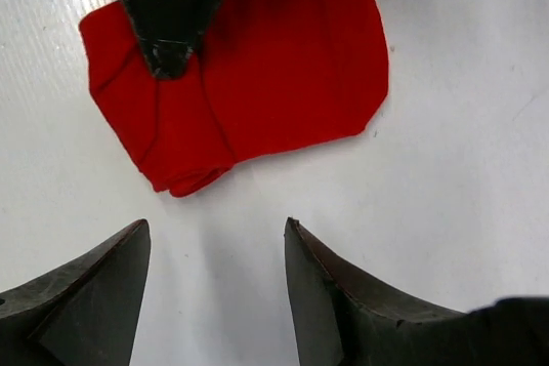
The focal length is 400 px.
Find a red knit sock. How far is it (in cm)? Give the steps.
Location: (288, 72)
Endpoints: (103, 112), (383, 34)
Span in pixels = sqrt((383 - 103)^2 + (112 - 34)^2) = 291 px
Real span: about 12.7 cm
Distance = focal length * real span / span in pixels = 400 * 12.7 / 291 = 17.5 cm
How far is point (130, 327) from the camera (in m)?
0.12
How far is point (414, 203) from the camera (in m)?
0.20
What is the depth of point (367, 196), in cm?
19.7
